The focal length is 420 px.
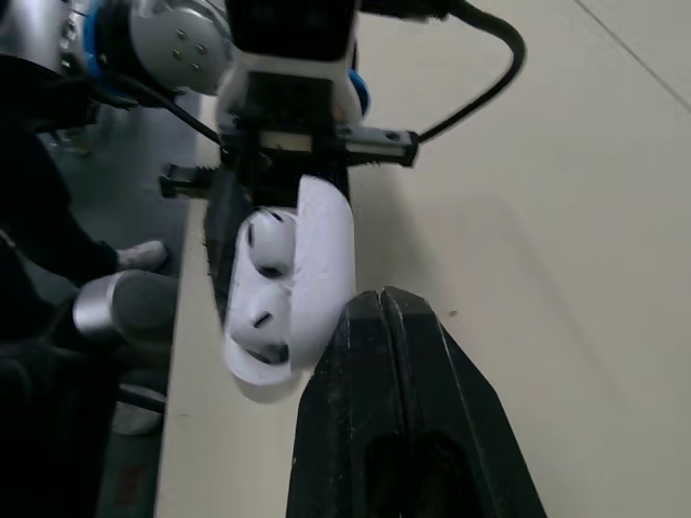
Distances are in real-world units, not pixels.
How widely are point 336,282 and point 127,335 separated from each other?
374mm

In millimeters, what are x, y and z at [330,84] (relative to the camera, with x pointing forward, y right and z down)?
(155, -6, -65)

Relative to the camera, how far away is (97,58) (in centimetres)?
24.8

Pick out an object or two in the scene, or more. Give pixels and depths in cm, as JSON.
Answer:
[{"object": "lid", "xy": [324, 254], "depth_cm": 9.3}]

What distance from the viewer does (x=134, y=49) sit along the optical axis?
0.243m

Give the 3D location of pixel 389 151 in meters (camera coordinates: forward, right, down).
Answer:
(0.163, 0.016, -0.043)

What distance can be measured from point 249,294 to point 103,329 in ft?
1.192

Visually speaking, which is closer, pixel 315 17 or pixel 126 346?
pixel 315 17

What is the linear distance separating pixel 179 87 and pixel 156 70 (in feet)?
0.060

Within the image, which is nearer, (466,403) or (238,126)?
(466,403)

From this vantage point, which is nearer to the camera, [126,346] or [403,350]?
[403,350]

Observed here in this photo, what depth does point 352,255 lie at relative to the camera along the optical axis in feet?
0.329

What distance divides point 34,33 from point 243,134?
7.91 inches

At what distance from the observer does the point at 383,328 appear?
74mm

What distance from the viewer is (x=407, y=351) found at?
69mm

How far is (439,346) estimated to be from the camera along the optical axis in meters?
0.071

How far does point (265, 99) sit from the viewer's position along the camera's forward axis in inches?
5.93

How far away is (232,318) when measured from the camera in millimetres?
87
